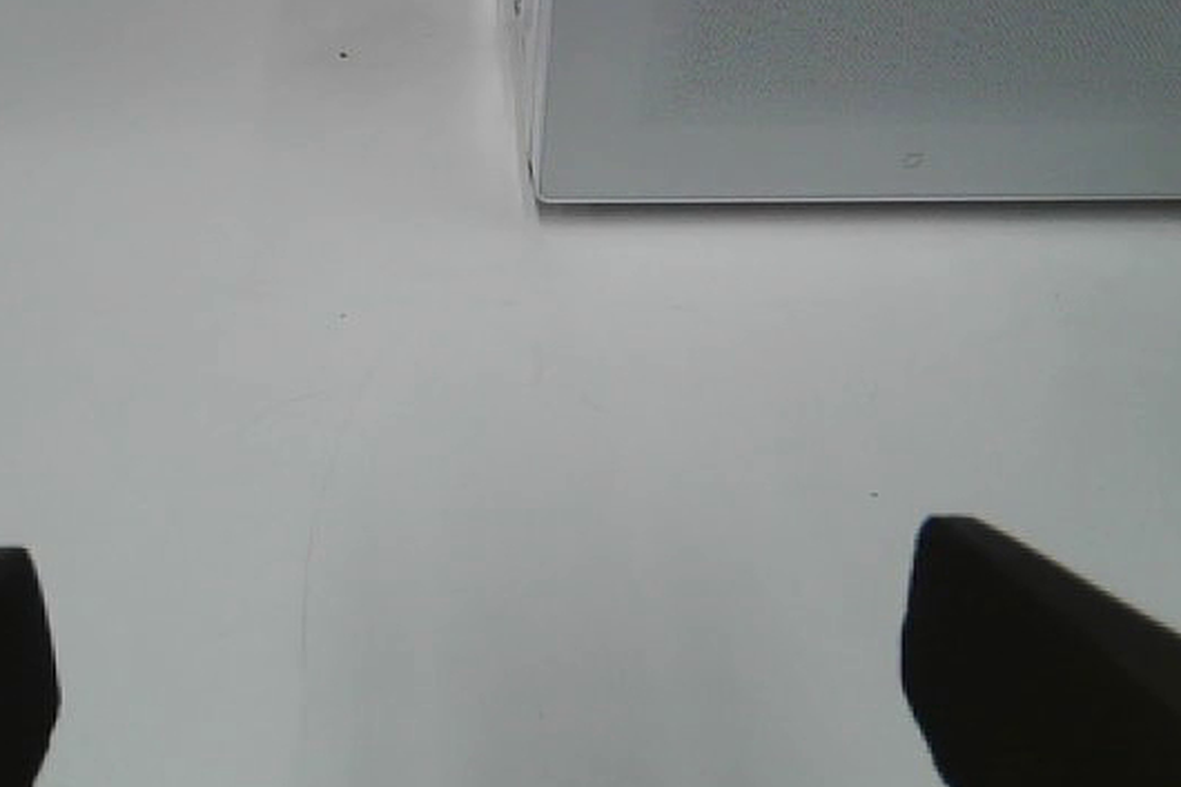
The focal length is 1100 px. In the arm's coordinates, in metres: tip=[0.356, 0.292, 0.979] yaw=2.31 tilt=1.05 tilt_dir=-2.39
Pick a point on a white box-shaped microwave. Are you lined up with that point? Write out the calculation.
White box-shaped microwave: pixel (736, 41)
Spot straight below the gripper: below the image
Offset right in the image: about 0.107 m
Offset up in the image: about 0.350 m
Image right, in the arm's axes = (cos(yaw), sin(yaw)) = (cos(2.31), sin(2.31)) = (-0.674, 0.739)
Image up, in the arm's axes = (-sin(yaw), cos(yaw)) = (-0.739, -0.674)
Move = offset right * image right + offset up * image up = 0.107 * (-0.674, 0.739) + 0.350 * (-0.739, -0.674) = (-0.331, -0.157) m
Goal = tip + move = (0.356, 0.292) + (-0.331, -0.157) = (0.025, 0.135) m
Length of the move = sqrt((-0.331)^2 + (-0.157)^2) = 0.366 m
Lined up (within 0.02 m)? 0.366 >= 0.02, so no
